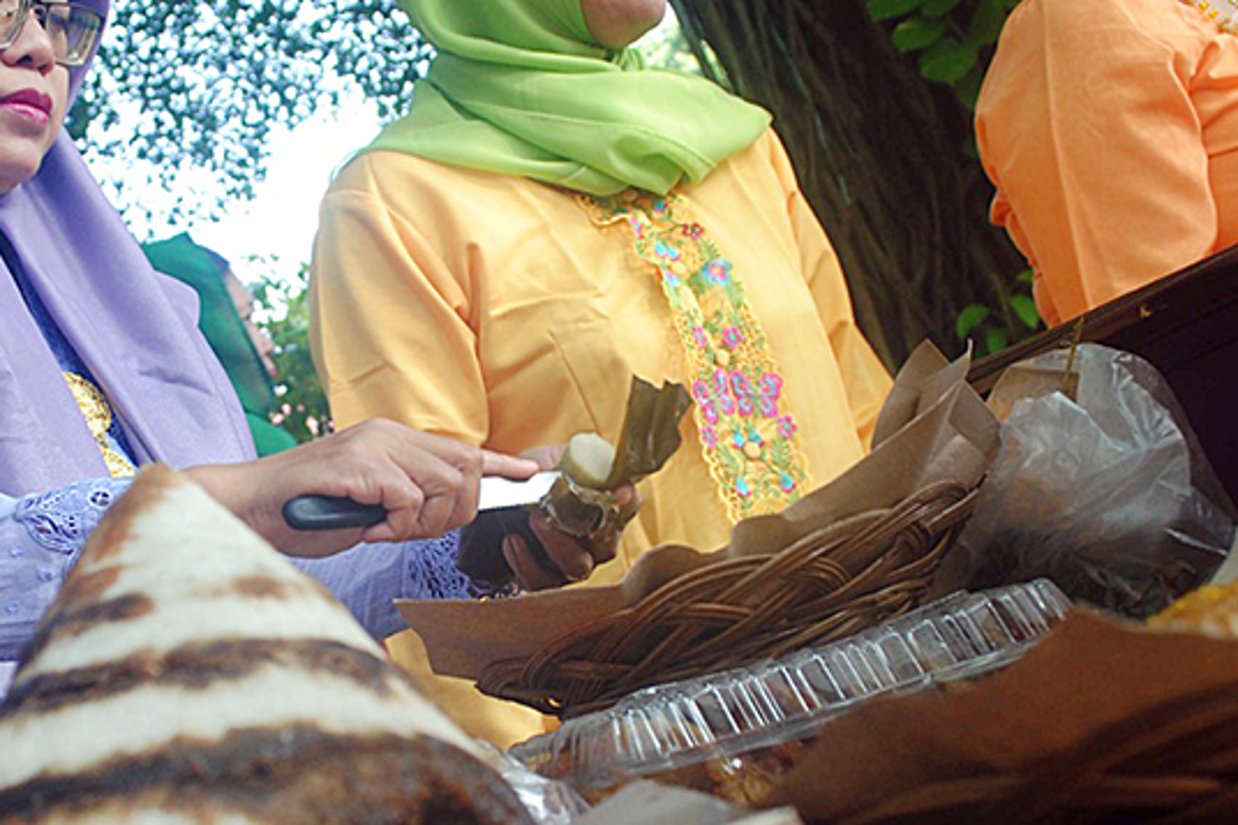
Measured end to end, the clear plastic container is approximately 243 millimetres.
